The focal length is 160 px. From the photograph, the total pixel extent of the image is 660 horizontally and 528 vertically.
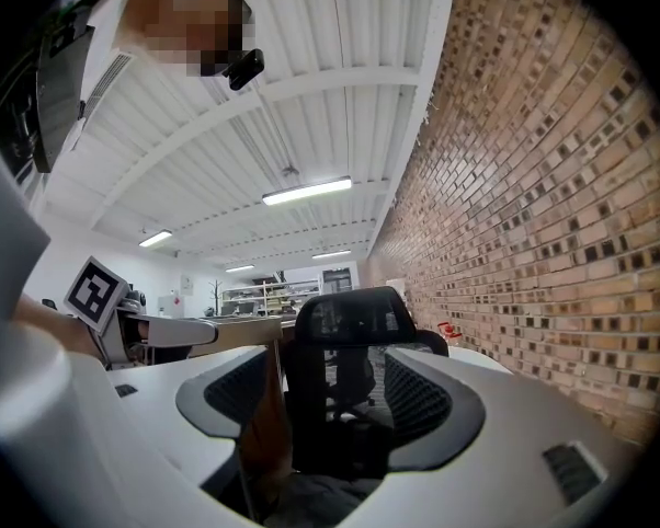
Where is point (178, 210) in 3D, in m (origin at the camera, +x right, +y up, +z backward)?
(-2.890, 1.023, -2.389)

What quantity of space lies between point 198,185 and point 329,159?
2024 mm

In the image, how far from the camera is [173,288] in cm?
362.1

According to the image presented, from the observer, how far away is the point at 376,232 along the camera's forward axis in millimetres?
3949

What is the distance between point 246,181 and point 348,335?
2612 millimetres

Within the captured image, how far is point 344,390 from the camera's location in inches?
17.75

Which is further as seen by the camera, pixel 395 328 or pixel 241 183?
pixel 241 183

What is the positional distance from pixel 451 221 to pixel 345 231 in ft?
11.065

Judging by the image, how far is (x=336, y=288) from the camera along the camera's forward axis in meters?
5.184

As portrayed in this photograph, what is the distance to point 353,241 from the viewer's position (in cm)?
511.2

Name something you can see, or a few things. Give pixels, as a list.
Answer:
- cloth (323, 515)

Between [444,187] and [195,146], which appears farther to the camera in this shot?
[195,146]

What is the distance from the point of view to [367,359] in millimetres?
461

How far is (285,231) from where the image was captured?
13.703 feet

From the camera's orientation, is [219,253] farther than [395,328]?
Yes

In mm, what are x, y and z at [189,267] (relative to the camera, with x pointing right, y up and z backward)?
(-4414, -119, -4223)

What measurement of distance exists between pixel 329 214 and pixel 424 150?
2.513 meters

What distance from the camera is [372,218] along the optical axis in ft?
13.123
